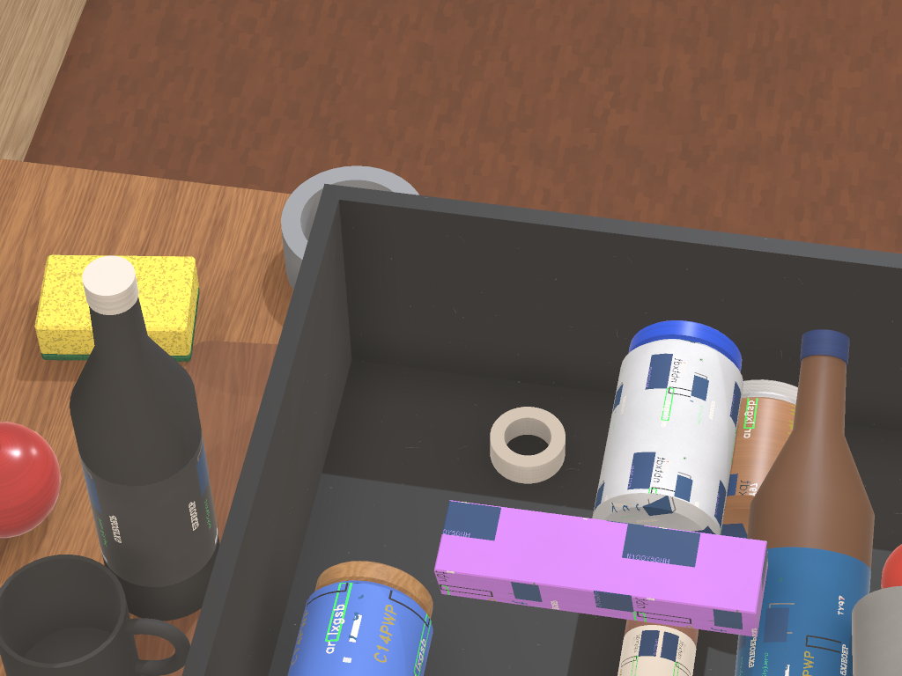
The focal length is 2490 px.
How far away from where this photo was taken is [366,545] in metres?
1.654

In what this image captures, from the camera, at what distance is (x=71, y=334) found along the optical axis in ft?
5.700

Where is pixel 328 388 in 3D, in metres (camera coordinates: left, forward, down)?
(0.082, 1.674, 0.034)

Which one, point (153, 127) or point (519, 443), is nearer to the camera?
point (519, 443)

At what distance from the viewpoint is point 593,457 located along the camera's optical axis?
169.6 cm

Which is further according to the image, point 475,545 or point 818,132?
point 818,132

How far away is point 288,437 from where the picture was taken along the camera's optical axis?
61.27 inches

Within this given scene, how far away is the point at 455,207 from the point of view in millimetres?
1618

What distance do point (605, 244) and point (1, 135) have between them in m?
1.488

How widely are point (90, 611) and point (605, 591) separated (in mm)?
353

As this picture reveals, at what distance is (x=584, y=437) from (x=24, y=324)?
41.1cm

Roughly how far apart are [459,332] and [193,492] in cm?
25.6

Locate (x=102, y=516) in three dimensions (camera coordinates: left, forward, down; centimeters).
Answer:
(21.6, 154.9, 11.1)

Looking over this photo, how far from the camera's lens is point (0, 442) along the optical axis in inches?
64.10

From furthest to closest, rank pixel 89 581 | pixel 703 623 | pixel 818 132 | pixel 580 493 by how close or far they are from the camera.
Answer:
pixel 818 132
pixel 580 493
pixel 89 581
pixel 703 623

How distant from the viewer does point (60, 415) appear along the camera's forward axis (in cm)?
173.2

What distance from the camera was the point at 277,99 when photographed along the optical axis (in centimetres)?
310.8
